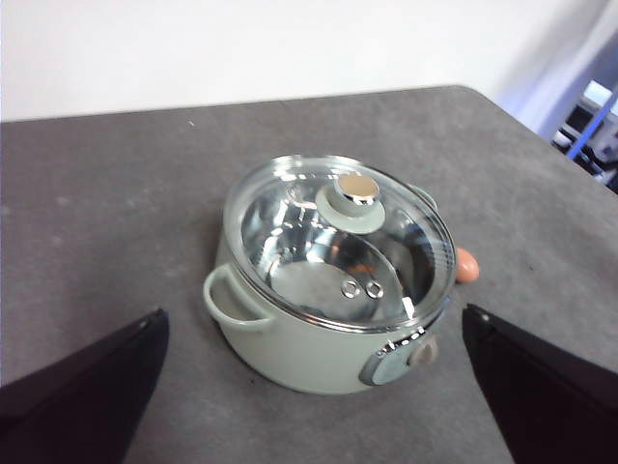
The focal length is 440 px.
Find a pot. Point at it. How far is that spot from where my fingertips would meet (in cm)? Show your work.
Where the fingertips would meet: at (315, 321), depth ≈ 13.3 cm
Pot: at (291, 349), depth ≈ 38.5 cm
Forward = object depth - fingertip depth = 38.5 - 13.3 = 25.2 cm
Right of the fingertips ≈ -2.2 cm
Down from the fingertips ≈ 7.6 cm
Straight-line distance = sqrt(forward^2 + right^2 + down^2) = sqrt(25.2^2 + (-2.2)^2 + 7.6^2) = 26.4 cm
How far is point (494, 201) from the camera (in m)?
0.779
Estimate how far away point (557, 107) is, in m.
1.512
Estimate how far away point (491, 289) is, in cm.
62.3
